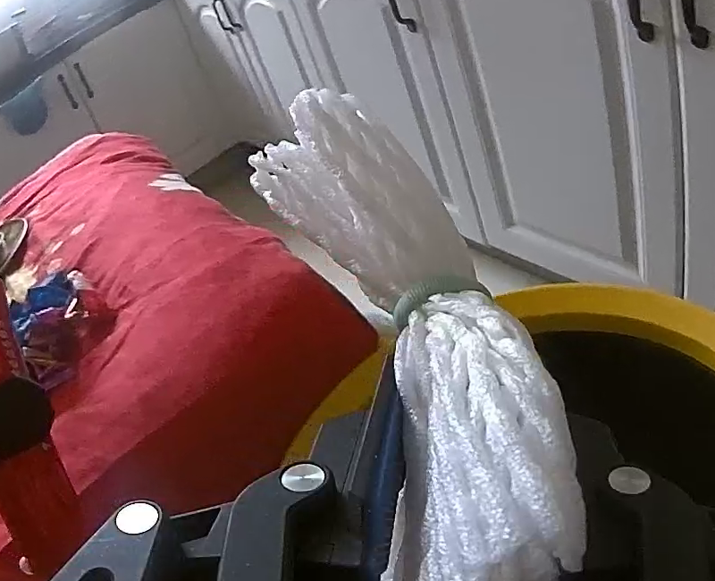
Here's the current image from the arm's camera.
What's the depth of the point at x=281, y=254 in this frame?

The depth of the point at x=281, y=254 is 0.341 m.

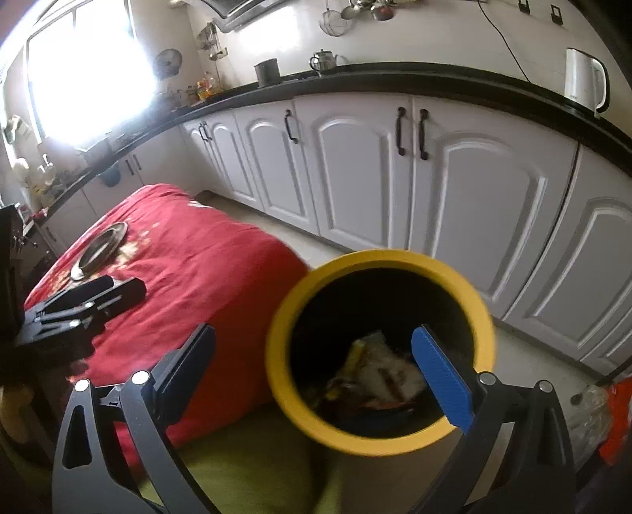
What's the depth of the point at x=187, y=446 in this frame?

The depth of the point at x=187, y=446 is 0.176 m.

